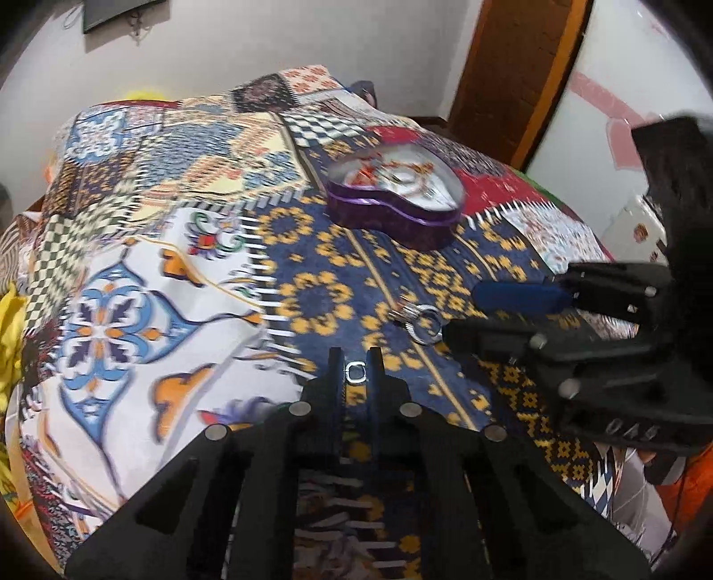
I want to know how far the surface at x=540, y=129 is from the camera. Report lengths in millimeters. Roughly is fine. Around 787mm
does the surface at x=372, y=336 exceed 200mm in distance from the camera Nope
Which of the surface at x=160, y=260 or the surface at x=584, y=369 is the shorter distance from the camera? The surface at x=584, y=369
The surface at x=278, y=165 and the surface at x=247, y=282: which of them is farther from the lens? The surface at x=278, y=165
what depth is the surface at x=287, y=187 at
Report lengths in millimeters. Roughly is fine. Around 216mm
